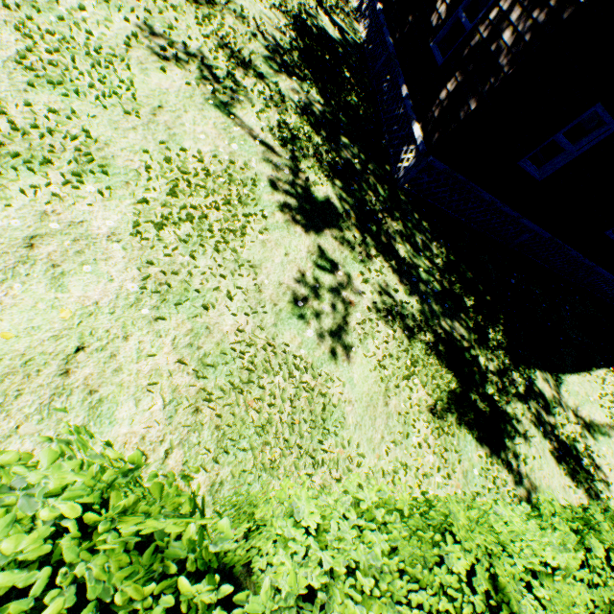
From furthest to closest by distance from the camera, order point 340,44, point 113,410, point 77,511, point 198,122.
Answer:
point 340,44
point 198,122
point 113,410
point 77,511

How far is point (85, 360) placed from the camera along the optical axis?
2.96 metres

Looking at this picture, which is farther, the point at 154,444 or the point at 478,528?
the point at 154,444

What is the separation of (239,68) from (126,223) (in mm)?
4857

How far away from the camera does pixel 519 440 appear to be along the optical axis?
6066 millimetres

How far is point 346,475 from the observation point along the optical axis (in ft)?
12.5

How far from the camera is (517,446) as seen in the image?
235 inches

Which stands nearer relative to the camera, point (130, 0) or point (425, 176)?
point (130, 0)

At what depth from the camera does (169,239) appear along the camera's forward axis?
3.95 metres

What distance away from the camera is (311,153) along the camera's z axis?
6492 millimetres

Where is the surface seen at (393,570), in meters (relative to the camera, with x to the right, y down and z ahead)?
(0.56, 1.71, 1.99)

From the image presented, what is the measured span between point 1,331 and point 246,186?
3.63 meters

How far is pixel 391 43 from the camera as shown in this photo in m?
9.35

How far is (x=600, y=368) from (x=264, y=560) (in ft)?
36.9

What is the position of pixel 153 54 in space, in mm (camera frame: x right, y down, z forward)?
(-2621, -4329, 5258)

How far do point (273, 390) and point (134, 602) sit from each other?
2.75 meters

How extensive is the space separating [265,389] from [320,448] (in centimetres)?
101

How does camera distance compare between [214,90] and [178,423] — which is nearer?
[178,423]

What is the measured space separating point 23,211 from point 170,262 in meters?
1.47

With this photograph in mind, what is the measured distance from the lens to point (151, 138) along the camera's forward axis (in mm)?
4473

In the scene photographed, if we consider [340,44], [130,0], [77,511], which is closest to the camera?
[77,511]

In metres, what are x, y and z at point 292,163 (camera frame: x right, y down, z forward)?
(-0.29, -2.80, 6.00)

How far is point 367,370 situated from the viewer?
4.77m
